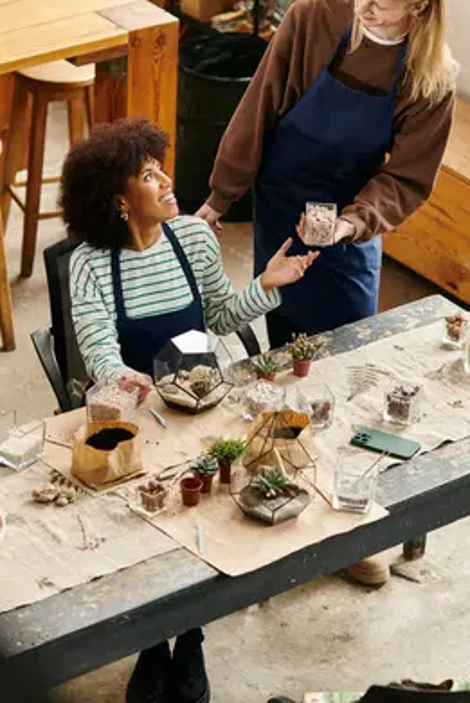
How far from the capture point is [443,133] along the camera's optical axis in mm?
3815

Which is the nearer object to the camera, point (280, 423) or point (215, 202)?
point (280, 423)

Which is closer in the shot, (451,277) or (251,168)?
(251,168)

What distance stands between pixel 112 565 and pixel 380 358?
3.28ft

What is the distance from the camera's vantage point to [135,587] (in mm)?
2870

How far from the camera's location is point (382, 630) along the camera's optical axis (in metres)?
3.98

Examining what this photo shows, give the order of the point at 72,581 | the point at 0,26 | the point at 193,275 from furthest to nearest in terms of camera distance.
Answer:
1. the point at 0,26
2. the point at 193,275
3. the point at 72,581

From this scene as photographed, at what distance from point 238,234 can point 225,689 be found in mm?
2600

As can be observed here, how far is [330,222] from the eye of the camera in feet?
12.2

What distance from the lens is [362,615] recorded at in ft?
13.2

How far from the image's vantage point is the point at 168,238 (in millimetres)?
3557

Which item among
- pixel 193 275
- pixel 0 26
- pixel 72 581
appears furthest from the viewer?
pixel 0 26

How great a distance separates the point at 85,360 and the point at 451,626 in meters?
1.23

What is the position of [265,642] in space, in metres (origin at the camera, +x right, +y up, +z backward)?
(0.08, -0.72, -3.91)

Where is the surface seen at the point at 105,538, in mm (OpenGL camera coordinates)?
(-247, -356, -2998)

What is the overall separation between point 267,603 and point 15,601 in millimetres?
1347

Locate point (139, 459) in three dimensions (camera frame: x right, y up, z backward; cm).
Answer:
(-19, -22, -318)

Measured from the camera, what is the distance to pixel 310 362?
11.8 ft

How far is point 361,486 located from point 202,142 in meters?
3.07

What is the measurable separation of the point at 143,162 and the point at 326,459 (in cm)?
76

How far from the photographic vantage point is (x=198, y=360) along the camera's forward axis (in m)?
3.38

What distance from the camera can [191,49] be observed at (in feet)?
20.0

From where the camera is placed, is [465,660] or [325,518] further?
[465,660]
